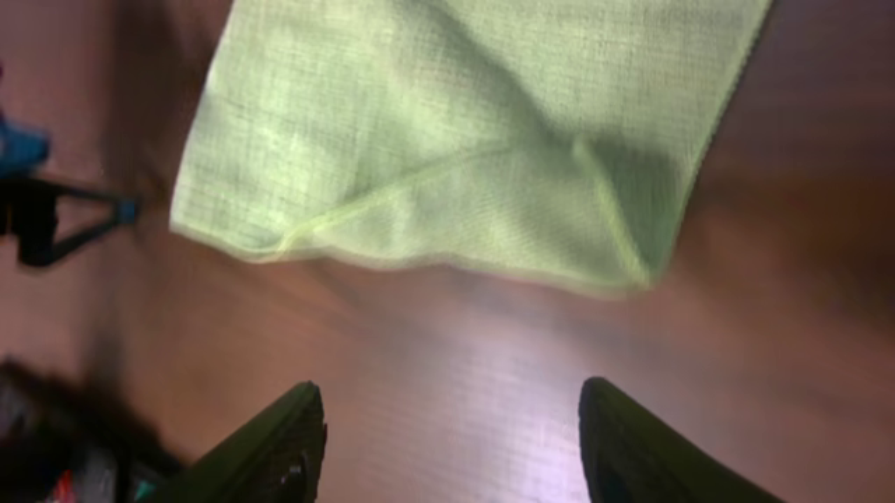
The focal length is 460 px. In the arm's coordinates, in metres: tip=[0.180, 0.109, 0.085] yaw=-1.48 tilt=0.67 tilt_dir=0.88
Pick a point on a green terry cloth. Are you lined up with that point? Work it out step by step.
Green terry cloth: at (470, 133)
Where the gripper would land, going straight down: (567, 342)
Gap right in the picture ≈ -0.042 m
Gap up in the picture ≈ 0.089 m
Picture right, in the arm's axes = (cos(yaw), sin(yaw)) = (cos(-1.48), sin(-1.48)) = (0.091, -0.996)
Picture up, in the arm's axes = (-sin(yaw), cos(yaw)) = (0.996, 0.091)
Move = gap right × picture right + gap up × picture up = -0.042 × (0.091, -0.996) + 0.089 × (0.996, 0.091) = (0.085, 0.050) m
New position = tip + move = (0.180, 0.109) + (0.085, 0.050) = (0.265, 0.159) m
Distance to move = √(0.085² + 0.050²) = 0.099 m
Lined up (within 0.02 m)? 0.099 ≥ 0.02, so no
